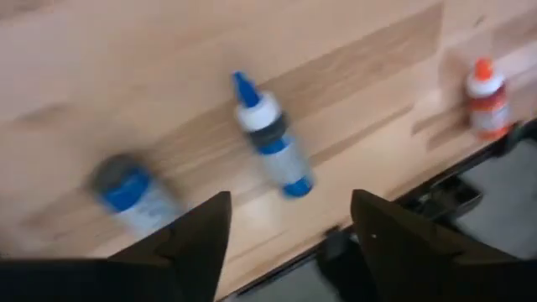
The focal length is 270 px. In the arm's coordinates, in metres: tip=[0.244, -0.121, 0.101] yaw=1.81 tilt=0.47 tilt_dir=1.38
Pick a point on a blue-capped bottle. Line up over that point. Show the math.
Blue-capped bottle: pixel (260, 113)
Going straight down, the gripper lands at: (217, 105)
Gap right in the picture ≈ 0.021 m
Gap up in the picture ≈ 0.001 m
Picture right, in the arm's axes = (cos(yaw), sin(yaw)) = (cos(1.81), sin(1.81)) = (-0.237, 0.972)
Picture up, in the arm's axes = (-sin(yaw), cos(yaw)) = (-0.972, -0.237)
Move = gap right × picture right + gap up × picture up = 0.021 × (-0.237, 0.972) + 0.001 × (-0.972, -0.237) = (-0.006, 0.020) m
New position = tip + move = (0.244, -0.121) + (-0.006, 0.020) = (0.238, -0.101) m
Length of the move = √((-0.006)² + 0.020²) = 0.021 m
Lined up to begin with (within 0.02 m)? 0.021 ≥ 0.02, so no
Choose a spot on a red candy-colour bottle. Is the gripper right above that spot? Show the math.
Red candy-colour bottle: pixel (485, 80)
Going straight down, the gripper lands at: (217, 105)
Gap right in the picture ≈ 0.272 m
Gap up in the picture ≈ -0.007 m, ignoring height (the point only appears above the landing spot because of the viewpoint)
Picture right, in the arm's axes = (cos(yaw), sin(yaw)) = (cos(1.81), sin(1.81)) = (-0.237, 0.972)
Picture up, in the arm's axes = (-sin(yaw), cos(yaw)) = (-0.972, -0.237)
Move = gap right × picture right + gap up × picture up = 0.272 × (-0.237, 0.972) + (-0.007) × (-0.972, -0.237) = (-0.058, 0.266) m
New position = tip + move = (0.244, -0.121) + (-0.058, 0.266) = (0.186, 0.145) m
Length of the move = √((-0.058)² + 0.266²) = 0.272 m
Lined up (within 0.02 m)? 0.272 ≥ 0.02, so no
